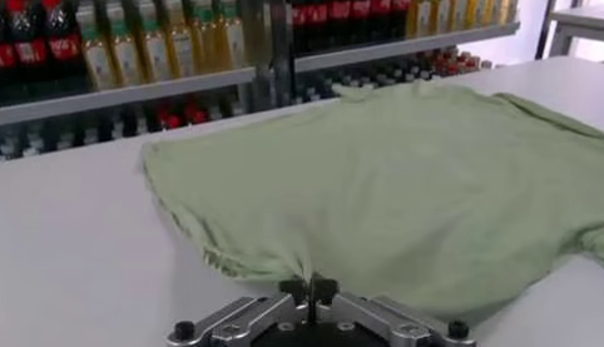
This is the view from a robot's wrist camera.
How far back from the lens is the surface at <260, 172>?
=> 20.1 inches.
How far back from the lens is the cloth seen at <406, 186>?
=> 18.6 inches.
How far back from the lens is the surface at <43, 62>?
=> 38.7 inches.
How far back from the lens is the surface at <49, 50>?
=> 38.9 inches.
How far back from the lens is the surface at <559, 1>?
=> 97.3 inches.
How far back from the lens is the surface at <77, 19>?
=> 39.0 inches.
